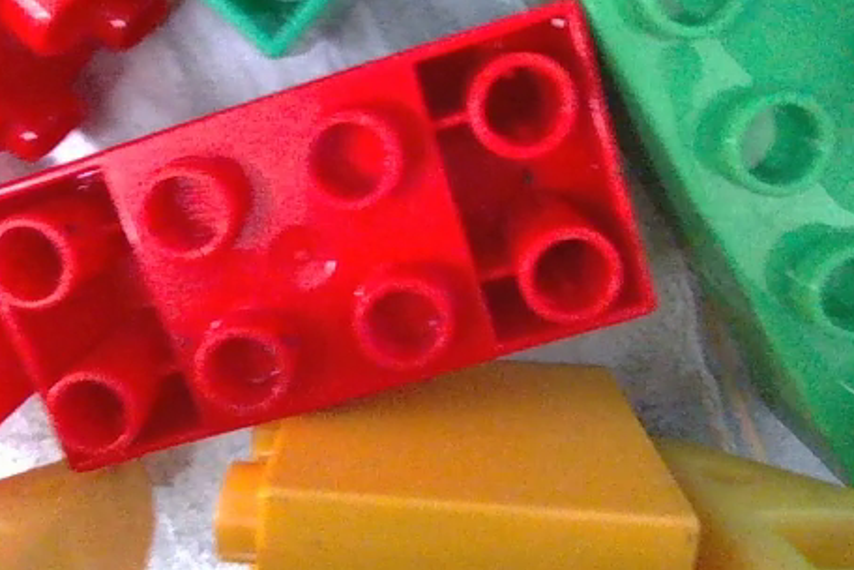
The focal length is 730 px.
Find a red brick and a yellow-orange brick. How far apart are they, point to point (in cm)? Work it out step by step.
Red brick: pixel (311, 248), depth ≈ 7.1 cm
Yellow-orange brick: pixel (471, 505), depth ≈ 6.3 cm
Difference in the image plane ≈ 2.6 cm
Depth difference = 7.1 - 6.3 = 0.8 cm
Total distance = √(difference in the image plane² + depth difference²) = √(2.6² + 0.8²) = 2.7 cm
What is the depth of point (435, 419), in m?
0.077
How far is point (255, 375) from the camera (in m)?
0.075
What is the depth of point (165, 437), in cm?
7.5
